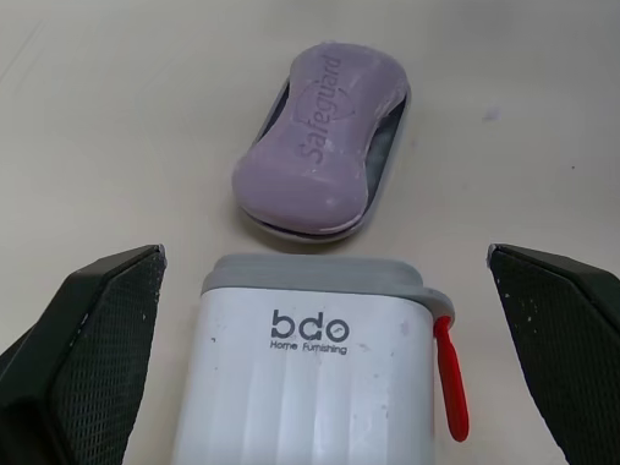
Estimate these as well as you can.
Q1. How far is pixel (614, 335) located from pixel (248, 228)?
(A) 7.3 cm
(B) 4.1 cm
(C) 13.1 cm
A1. C

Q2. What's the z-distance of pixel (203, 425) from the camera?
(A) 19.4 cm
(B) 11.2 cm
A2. B

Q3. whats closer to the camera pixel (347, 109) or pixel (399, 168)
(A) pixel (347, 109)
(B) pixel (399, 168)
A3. A

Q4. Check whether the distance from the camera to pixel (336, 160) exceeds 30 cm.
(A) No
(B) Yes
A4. A

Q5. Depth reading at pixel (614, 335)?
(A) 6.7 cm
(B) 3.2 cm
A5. A

